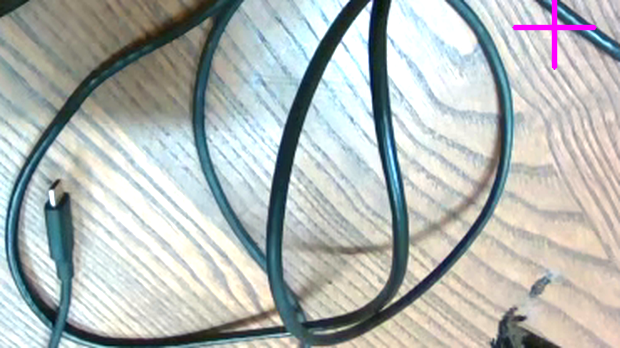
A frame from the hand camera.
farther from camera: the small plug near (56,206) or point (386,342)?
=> point (386,342)
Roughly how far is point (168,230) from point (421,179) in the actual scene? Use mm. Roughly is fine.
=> approximately 104 mm
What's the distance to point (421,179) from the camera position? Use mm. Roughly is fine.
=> approximately 231 mm
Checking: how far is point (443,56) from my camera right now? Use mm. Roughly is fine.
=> approximately 210 mm
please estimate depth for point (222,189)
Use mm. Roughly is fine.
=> approximately 208 mm
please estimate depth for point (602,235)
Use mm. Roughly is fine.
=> approximately 267 mm
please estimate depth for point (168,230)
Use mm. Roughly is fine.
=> approximately 211 mm
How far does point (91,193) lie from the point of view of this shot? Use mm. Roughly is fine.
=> approximately 196 mm
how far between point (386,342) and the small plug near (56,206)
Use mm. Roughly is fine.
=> approximately 162 mm
